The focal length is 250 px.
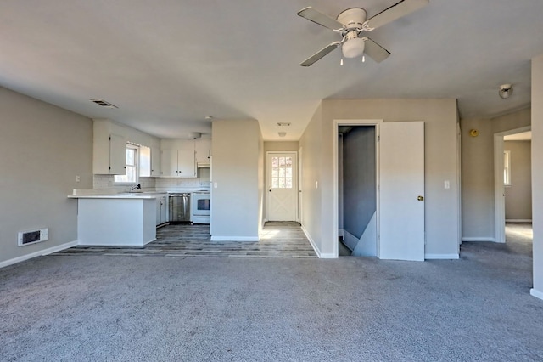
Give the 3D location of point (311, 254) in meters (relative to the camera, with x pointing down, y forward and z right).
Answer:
(1.15, 3.99, 0.63)

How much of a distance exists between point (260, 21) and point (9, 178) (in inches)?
156

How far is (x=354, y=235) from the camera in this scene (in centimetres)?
496

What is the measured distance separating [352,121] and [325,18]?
2.27m

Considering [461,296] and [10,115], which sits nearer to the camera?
[461,296]

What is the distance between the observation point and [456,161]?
3736 millimetres

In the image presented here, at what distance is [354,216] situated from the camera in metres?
5.05

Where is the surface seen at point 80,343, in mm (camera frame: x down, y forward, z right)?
(1154, 1799, -1358)

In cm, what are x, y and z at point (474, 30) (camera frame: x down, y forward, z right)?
(-124, 209, 168)

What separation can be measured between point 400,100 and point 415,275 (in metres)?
2.46

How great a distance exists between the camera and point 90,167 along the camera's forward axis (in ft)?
15.9

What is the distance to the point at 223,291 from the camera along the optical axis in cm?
263

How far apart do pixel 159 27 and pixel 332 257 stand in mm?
3416

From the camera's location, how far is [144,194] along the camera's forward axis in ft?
19.4

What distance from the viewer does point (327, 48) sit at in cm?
206

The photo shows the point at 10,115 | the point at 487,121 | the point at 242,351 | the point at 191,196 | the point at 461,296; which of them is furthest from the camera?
the point at 191,196

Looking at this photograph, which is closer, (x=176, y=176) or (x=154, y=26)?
(x=154, y=26)

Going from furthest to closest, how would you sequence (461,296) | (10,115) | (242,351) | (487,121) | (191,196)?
(191,196) → (487,121) → (10,115) → (461,296) → (242,351)

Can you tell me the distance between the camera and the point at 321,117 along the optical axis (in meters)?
3.85

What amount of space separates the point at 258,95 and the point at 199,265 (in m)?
2.49

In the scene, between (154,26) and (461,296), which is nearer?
(154,26)

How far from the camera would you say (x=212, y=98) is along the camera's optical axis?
12.1 ft

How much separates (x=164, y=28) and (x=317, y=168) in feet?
9.46
